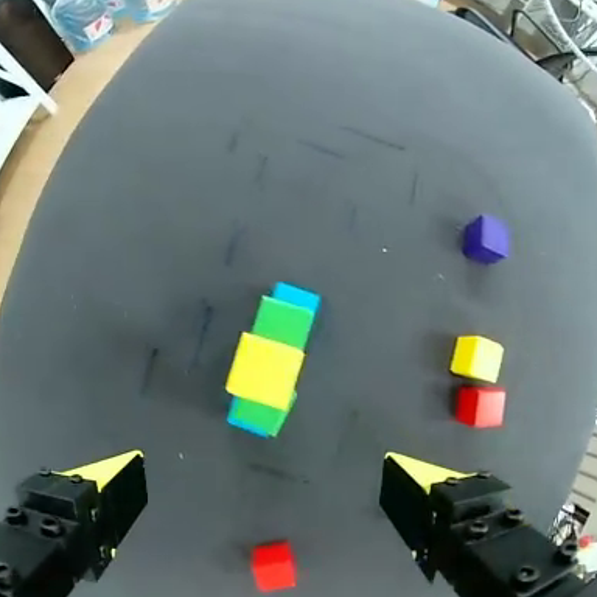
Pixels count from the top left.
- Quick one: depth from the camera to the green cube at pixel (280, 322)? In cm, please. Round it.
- About 19 centimetres
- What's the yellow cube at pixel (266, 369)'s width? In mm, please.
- About 32 millimetres
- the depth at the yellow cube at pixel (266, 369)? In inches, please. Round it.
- About 6 inches
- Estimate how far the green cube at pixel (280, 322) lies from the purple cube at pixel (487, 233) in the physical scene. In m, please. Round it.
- About 0.19 metres
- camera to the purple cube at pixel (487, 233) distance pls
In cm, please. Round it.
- About 21 centimetres
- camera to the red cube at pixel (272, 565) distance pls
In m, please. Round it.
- About 0.21 metres
